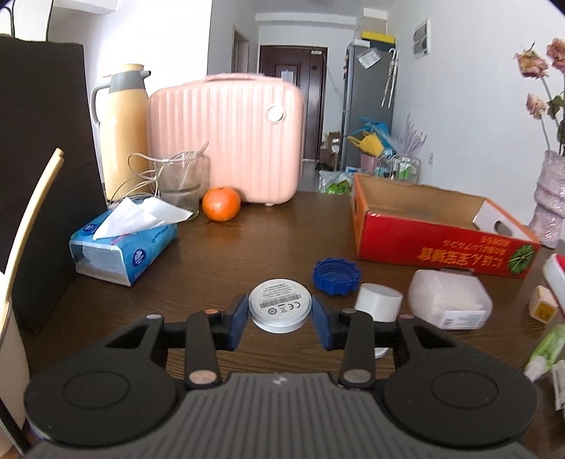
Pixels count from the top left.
> How far does the camera sit from the spot at pixel [430, 252]? Round it.
31 centimeters
> Let me know how far beyond the spot at pixel [492, 110] the spot at pixel [171, 48] sits along the viewing direction. Round it.
119 centimeters
> is the spot at pixel [354, 260] more distant from the lens than the white round disc at [280, 304]
Yes
> Quick one: depth of the spot at pixel [232, 45]? Round it.
268 centimeters
> Report the depth value at the spot at pixel [426, 125]. Round it.
168 centimeters
> Depth of the spot at pixel [286, 358] from the viewer? Round it.
20 centimeters
